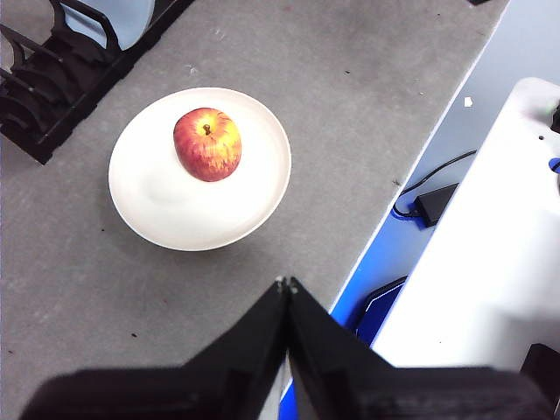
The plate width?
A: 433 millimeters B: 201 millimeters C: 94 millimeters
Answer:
B
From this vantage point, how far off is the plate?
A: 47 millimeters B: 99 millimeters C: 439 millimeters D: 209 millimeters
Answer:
C
